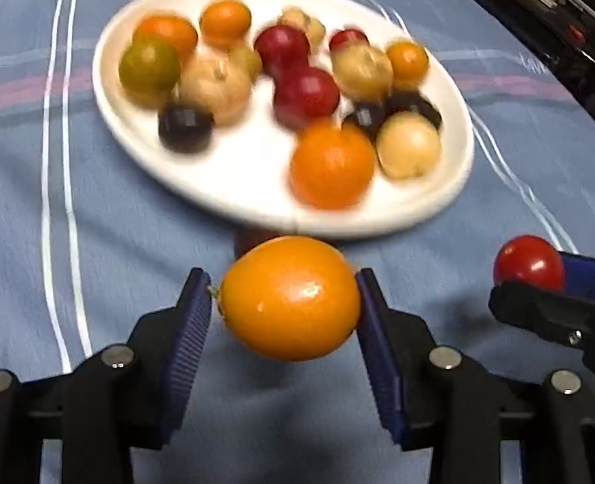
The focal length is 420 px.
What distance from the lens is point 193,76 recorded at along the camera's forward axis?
216 millimetres

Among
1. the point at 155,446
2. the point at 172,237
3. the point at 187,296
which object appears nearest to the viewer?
the point at 155,446

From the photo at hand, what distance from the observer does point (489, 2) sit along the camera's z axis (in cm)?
96.5

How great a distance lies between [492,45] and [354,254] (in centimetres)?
34.9

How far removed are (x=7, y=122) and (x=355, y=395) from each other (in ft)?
0.821

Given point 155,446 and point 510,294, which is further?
point 510,294

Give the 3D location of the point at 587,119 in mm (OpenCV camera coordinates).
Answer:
(344, -126, 389)

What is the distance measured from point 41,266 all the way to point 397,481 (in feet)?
0.607

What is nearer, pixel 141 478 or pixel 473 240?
pixel 141 478

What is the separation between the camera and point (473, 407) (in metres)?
0.068

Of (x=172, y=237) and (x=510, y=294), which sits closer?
(x=510, y=294)

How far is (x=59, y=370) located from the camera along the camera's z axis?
150 mm

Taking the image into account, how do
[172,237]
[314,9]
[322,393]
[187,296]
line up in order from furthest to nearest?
[314,9] > [172,237] > [322,393] > [187,296]

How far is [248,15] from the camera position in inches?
10.43

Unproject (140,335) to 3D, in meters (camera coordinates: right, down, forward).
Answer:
(-0.036, 0.023, 0.090)

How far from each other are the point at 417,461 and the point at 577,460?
132 millimetres

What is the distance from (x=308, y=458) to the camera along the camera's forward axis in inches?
6.31

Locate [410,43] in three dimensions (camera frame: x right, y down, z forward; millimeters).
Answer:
(89, -149, 286)

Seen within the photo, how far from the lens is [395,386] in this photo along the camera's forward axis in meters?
0.080

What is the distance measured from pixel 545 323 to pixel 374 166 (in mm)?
122

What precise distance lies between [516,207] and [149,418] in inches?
11.12

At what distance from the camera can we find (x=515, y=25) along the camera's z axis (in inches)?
35.97

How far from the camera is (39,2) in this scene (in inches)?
10.56
